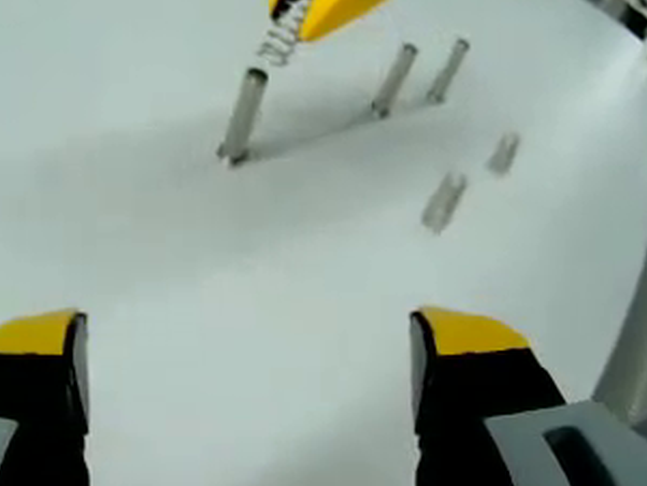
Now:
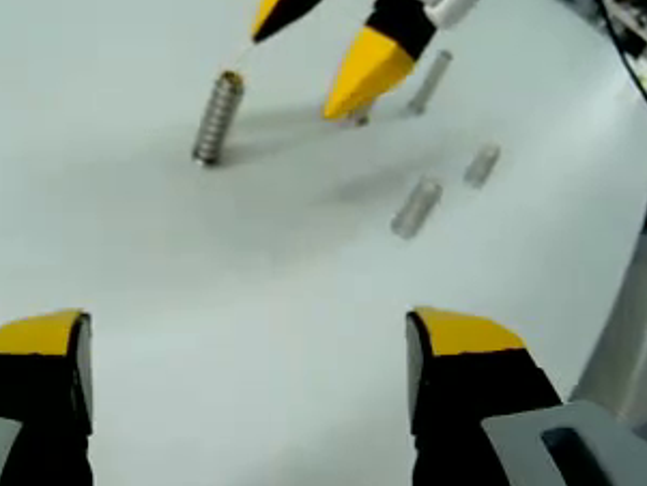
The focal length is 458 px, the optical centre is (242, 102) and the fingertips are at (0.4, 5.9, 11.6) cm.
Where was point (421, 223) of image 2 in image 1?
[450, 215]
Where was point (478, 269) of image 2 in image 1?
[502, 260]
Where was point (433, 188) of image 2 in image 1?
[459, 179]
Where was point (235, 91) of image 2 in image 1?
[260, 87]
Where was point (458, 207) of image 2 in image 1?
[483, 197]
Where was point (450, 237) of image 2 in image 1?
[476, 228]
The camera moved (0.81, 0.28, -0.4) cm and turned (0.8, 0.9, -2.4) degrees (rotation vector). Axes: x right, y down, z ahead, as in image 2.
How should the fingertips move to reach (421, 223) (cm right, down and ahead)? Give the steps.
Same point in image 1: (450, 215)
Lens distortion: too large to triangulate
Depth ≈ 25.4 cm
Right of the camera ≈ 10.8 cm
Down from the camera ≈ 7.3 cm
Offset = (right, down, depth) - fingertips = (10.8, 7.3, 25.4) - (0.4, 5.9, 11.6) = (10.4, 1.4, 13.8) cm
Would the fingertips close on that exact spot? no
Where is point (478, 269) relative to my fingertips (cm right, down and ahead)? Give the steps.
Same point in image 1: (502, 260)
Lens distortion: too large to triangulate
Depth ≈ 24.0 cm
Right of the camera ≈ 14.4 cm
Down from the camera ≈ 10.2 cm
Offset = (right, down, depth) - fingertips = (14.4, 10.2, 24.0) - (0.4, 5.9, 11.6) = (14.0, 4.3, 12.4) cm
Would the fingertips close on that exact spot? no
